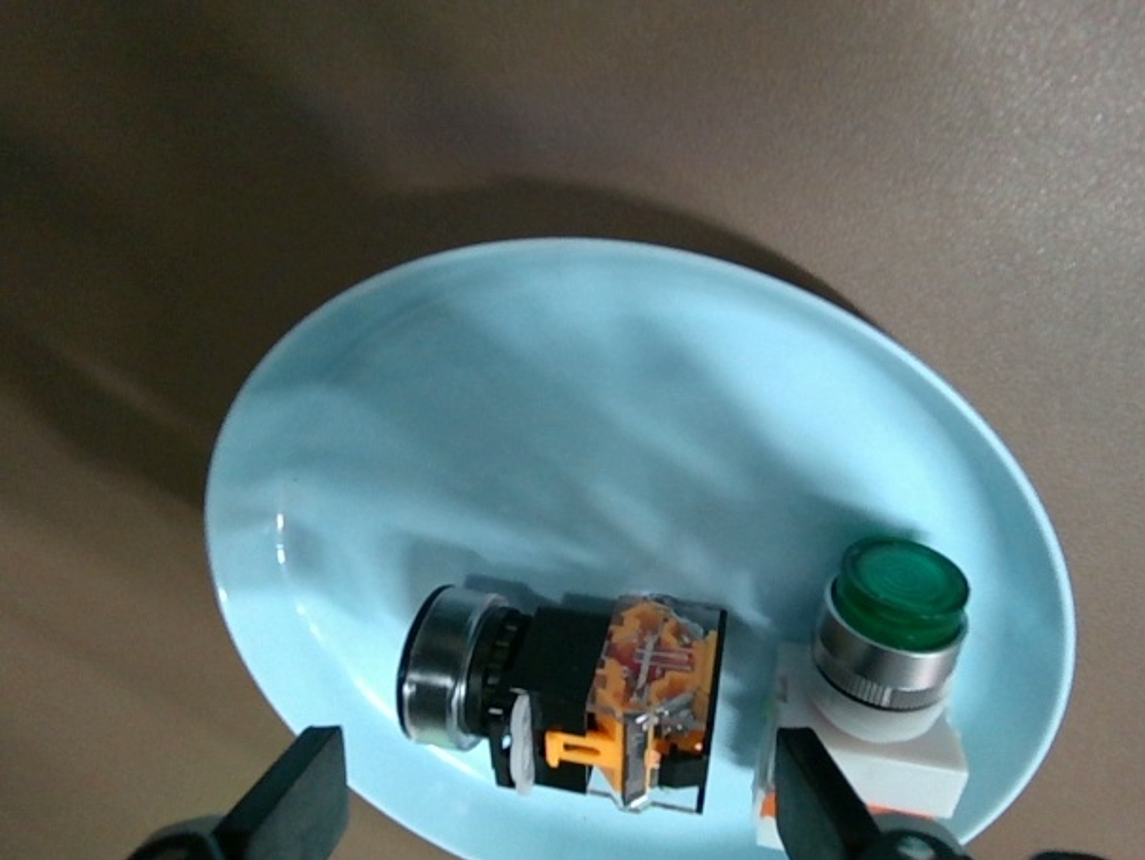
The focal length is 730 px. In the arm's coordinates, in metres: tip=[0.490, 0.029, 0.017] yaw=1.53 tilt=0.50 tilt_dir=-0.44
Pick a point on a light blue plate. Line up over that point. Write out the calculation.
Light blue plate: pixel (552, 414)
Spot straight below the gripper: (565, 738)
Gap right in the image: about -0.004 m
Gap up in the image: about 0.071 m
Image right, in the arm's axes = (cos(yaw), sin(yaw)) = (cos(1.53), sin(1.53)) = (0.041, 0.999)
Image up, in the arm's axes = (-sin(yaw), cos(yaw)) = (-0.999, 0.041)
Move = gap right * image right + gap up * image up = -0.004 * (0.041, 0.999) + 0.071 * (-0.999, 0.041) = (-0.071, -0.001) m
New position = tip + move = (0.490, 0.029) + (-0.071, -0.001) = (0.419, 0.028) m
Length of the move = sqrt((-0.071)^2 + (-0.001)^2) = 0.071 m
Already lined up (within 0.02 m)? 0.071 >= 0.02, so no
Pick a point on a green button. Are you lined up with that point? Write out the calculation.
Green button: pixel (900, 594)
Spot straight below the gripper: (565, 738)
Gap right in the image: about 0.064 m
Gap up in the image: about 0.049 m
Image right, in the arm's axes = (cos(yaw), sin(yaw)) = (cos(1.53), sin(1.53)) = (0.041, 0.999)
Image up, in the arm's axes = (-sin(yaw), cos(yaw)) = (-0.999, 0.041)
Move = gap right * image right + gap up * image up = 0.064 * (0.041, 0.999) + 0.049 * (-0.999, 0.041) = (-0.046, 0.066) m
New position = tip + move = (0.490, 0.029) + (-0.046, 0.066) = (0.444, 0.095) m
Length of the move = sqrt((-0.046)^2 + 0.066^2) = 0.080 m
Lined up (within 0.02 m)? 0.080 >= 0.02, so no
